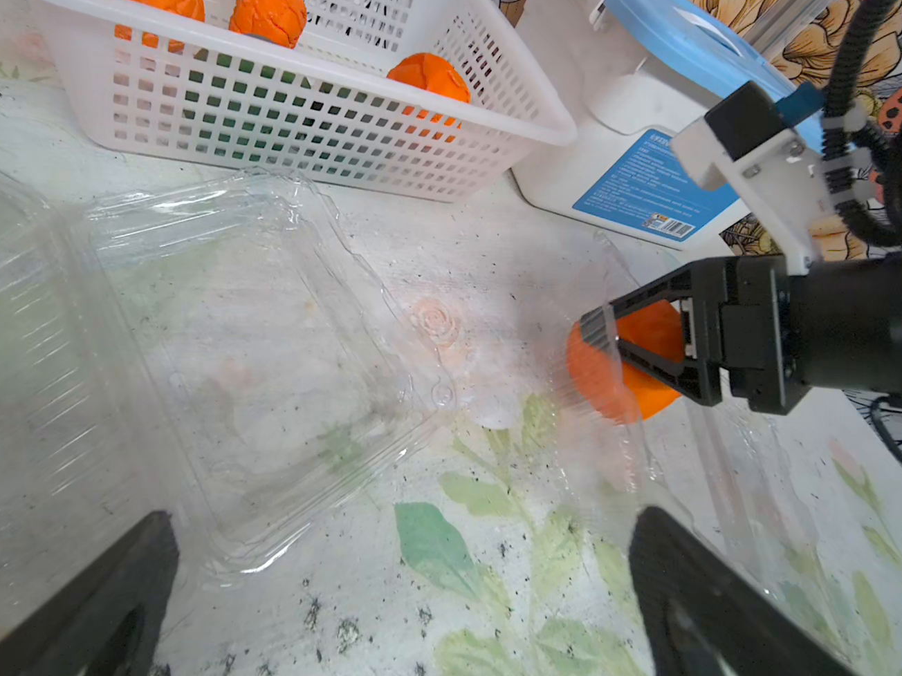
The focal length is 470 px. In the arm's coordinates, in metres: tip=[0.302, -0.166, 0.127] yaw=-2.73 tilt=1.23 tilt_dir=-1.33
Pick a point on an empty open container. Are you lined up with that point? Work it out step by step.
Empty open container: pixel (262, 334)
Spot straight below the gripper: (268, 619)
Offset right in the image ≈ -0.027 m
Offset up in the image ≈ 0.116 m
Image right, in the arm's axes = (cos(yaw), sin(yaw)) = (cos(-2.73), sin(-2.73)) = (-0.916, -0.400)
Image up, in the arm's axes = (-sin(yaw), cos(yaw)) = (0.400, -0.916)
Move = offset right · image right + offset up · image up = -0.027 · (-0.916, -0.400) + 0.116 · (0.400, -0.916) = (0.071, -0.095) m
Goal = tip + move = (0.302, -0.166) + (0.071, -0.095) = (0.373, -0.261) m
Distance to move = √(0.071² + (-0.095)²) = 0.119 m
Lined up (within 0.02 m)? 0.119 ≥ 0.02, so no
